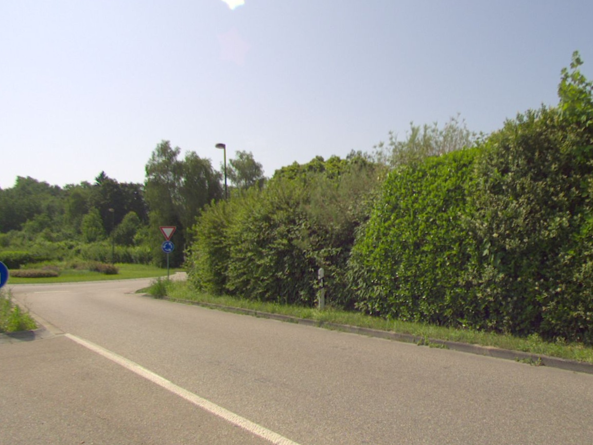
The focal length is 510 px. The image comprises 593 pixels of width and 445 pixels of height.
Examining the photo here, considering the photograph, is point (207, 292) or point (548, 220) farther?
point (207, 292)

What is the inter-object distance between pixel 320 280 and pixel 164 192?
68.3 metres

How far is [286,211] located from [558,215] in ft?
26.9

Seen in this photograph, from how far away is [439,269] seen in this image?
30.0 ft

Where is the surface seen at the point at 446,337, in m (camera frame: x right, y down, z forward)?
(2.75, 2.05, 9.09)

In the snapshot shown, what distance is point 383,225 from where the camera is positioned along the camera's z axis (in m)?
10.8

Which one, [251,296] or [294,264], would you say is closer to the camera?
[294,264]

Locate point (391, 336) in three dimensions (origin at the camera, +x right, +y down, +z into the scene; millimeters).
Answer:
(1758, 2045, 9306)

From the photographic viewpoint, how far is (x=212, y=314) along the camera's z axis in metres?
15.6

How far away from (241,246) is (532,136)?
32.0 feet

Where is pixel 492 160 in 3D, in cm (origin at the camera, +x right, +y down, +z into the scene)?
(334, -103, 847)

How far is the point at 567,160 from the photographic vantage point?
7300 mm

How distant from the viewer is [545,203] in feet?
24.3

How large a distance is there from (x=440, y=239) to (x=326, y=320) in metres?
3.74

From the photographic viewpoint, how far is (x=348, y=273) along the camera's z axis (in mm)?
11999

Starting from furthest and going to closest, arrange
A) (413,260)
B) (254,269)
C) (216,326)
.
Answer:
1. (254,269)
2. (216,326)
3. (413,260)

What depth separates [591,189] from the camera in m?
7.17

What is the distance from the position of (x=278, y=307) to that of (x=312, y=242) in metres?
2.02

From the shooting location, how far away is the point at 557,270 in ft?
24.1

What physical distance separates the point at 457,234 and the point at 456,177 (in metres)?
1.08

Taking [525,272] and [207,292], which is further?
[207,292]

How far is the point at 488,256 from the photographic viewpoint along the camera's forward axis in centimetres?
809

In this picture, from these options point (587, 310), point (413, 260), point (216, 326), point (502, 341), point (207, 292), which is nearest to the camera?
point (587, 310)
